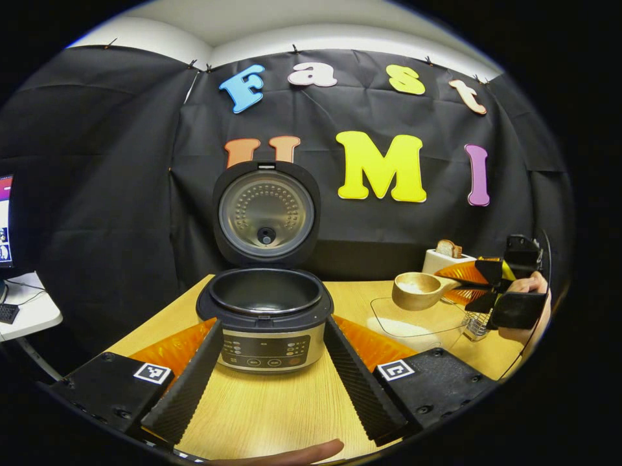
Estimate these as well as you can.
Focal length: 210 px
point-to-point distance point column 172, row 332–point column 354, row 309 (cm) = 46.8
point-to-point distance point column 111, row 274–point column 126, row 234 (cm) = 19.7
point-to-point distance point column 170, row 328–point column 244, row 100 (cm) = 102.5
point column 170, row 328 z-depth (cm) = 33.1
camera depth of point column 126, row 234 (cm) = 54.8
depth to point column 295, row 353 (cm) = 23.4
